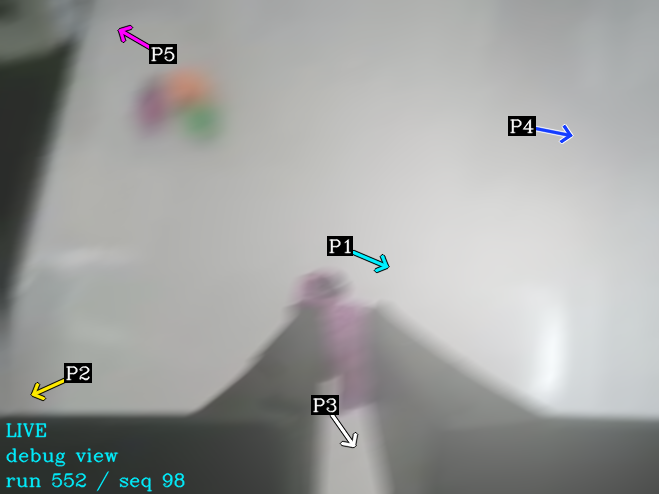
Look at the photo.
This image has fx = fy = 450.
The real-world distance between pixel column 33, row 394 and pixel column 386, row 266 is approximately 25 centimeters.
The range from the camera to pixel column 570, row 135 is 24 centimeters.
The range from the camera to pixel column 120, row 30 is 33 centimeters.
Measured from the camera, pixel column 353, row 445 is 24 centimeters away.
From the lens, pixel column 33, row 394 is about 29 centimeters away.
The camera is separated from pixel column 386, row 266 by 25 centimeters.
